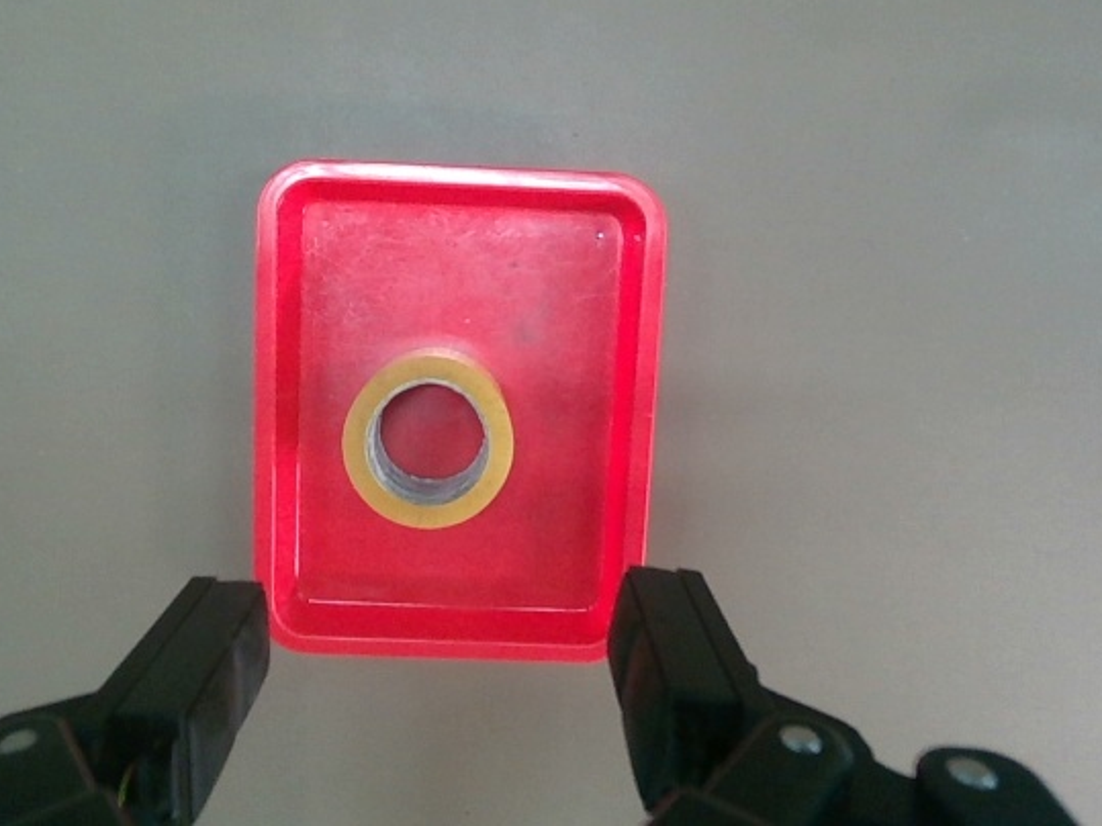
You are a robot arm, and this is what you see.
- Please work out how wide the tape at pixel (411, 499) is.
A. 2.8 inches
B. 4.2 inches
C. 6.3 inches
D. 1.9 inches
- B
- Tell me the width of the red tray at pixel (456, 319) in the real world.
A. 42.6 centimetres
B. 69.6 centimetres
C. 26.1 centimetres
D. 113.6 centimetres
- C
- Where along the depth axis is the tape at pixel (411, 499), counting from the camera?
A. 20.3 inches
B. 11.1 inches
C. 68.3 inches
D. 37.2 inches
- A
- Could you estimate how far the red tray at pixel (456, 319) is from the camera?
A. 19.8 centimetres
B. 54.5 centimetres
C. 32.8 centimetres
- B
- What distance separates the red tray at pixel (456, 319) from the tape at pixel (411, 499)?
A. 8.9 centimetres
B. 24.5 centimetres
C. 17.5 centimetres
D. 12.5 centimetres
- D
